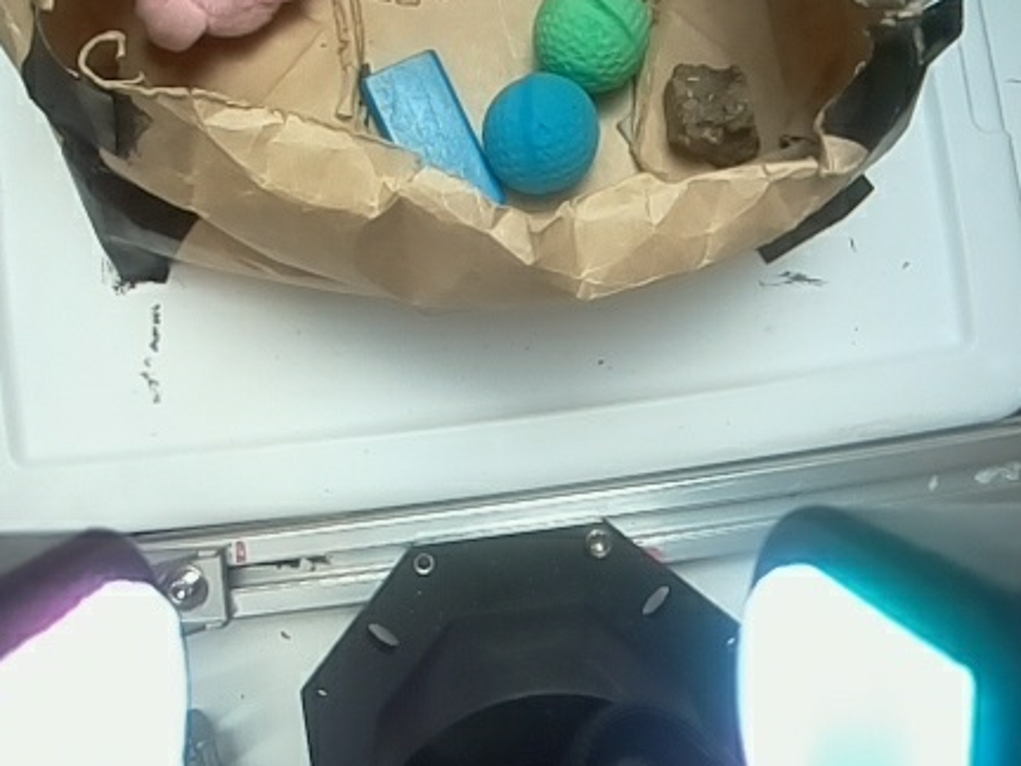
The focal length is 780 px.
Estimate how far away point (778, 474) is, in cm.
30.0
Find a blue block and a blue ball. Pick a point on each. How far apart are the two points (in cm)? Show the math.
Blue block: pixel (431, 124), depth ≈ 28.2 cm
Blue ball: pixel (544, 138), depth ≈ 26.8 cm
Gap in the image plane ≈ 4.0 cm
Depth gap = 28.2 - 26.8 = 1.4 cm
Straight-line distance = sqrt(gap in the image plane^2 + depth gap^2) = sqrt(4.0^2 + 1.4^2) = 4.2 cm
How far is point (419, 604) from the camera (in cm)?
28.3
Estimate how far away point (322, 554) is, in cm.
29.7
